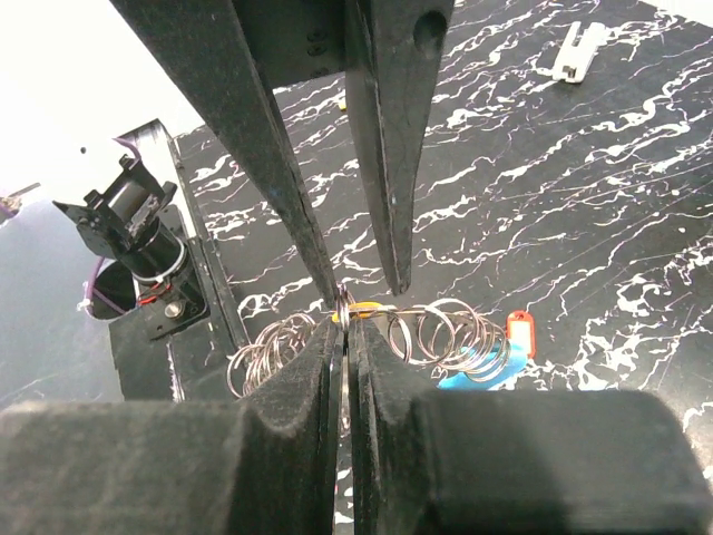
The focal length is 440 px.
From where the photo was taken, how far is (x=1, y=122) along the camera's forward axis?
0.332 m

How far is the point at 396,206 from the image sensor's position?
121 mm

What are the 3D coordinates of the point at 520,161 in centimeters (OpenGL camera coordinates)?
(18.7, 12.7, -50.0)

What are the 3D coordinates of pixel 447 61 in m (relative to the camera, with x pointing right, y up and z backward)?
(0.133, 0.310, -0.643)

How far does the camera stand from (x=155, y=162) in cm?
66.0

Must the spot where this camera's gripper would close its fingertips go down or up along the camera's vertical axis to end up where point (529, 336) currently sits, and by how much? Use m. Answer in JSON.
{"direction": "down", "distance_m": 0.039}

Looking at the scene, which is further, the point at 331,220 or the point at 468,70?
the point at 468,70

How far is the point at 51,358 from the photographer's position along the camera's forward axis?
481mm

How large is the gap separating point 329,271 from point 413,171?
3.9 centimetres

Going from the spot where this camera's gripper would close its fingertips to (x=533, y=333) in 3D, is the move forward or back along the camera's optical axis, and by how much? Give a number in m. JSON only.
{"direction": "forward", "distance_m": 0.229}

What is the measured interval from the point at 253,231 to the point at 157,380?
0.197 metres

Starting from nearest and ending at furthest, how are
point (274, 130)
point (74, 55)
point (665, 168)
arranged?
1. point (274, 130)
2. point (665, 168)
3. point (74, 55)

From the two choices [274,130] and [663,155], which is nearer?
[274,130]

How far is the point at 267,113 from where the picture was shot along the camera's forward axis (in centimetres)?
10.0

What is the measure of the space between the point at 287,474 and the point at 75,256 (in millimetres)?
638

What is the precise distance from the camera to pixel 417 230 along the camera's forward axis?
474 millimetres

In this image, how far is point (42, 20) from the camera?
0.565 metres

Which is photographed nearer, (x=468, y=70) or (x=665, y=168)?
(x=665, y=168)

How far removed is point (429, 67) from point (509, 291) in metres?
0.340

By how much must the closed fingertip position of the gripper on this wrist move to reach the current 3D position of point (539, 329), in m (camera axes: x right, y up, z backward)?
(0.167, -0.033, -0.232)

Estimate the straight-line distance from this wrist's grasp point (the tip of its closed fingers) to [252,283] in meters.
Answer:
0.347

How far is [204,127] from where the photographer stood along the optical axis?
2.241ft

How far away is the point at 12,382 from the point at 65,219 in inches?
10.04

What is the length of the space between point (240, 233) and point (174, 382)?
0.189m

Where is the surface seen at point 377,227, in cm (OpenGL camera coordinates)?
(0.6, 1.4, -14.0)

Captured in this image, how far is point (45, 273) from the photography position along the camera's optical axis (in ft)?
1.862

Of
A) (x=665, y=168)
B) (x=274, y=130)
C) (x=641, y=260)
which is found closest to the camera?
(x=274, y=130)
